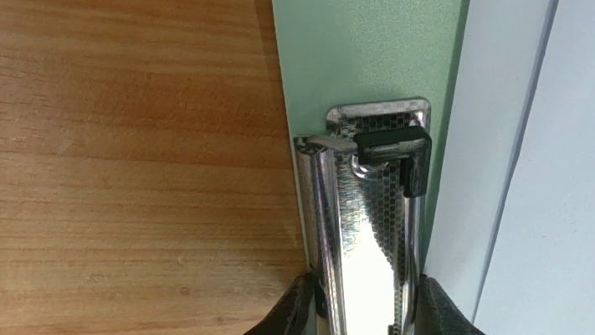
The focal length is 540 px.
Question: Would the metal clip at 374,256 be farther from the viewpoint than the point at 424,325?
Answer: Yes.

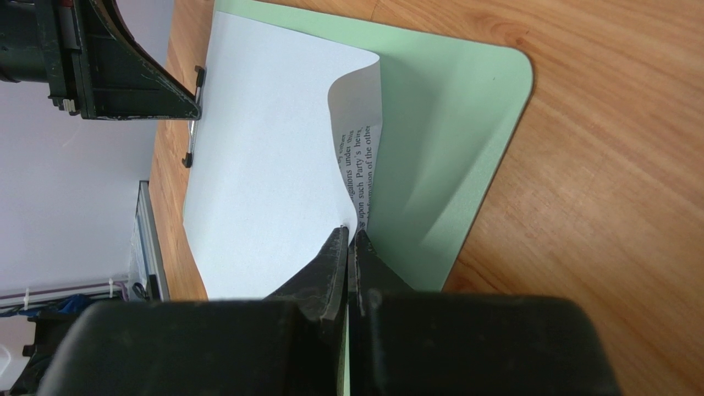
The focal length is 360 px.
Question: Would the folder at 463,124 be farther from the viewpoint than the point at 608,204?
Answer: Yes.

